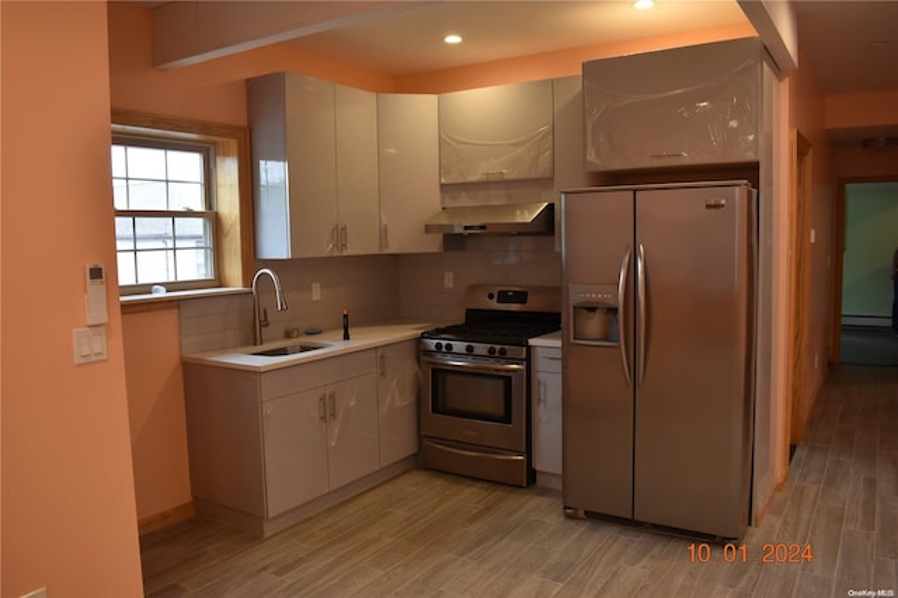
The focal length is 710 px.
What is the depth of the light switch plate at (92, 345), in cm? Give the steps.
Opposite edges: (89, 326), (89, 363)
Physical size ≈ 12.3 cm
Apparent size = 363 − 326 = 37 px
Depth = focal length × physical size / apparent size = 710 × 12.3 / 37 = 236.0 cm
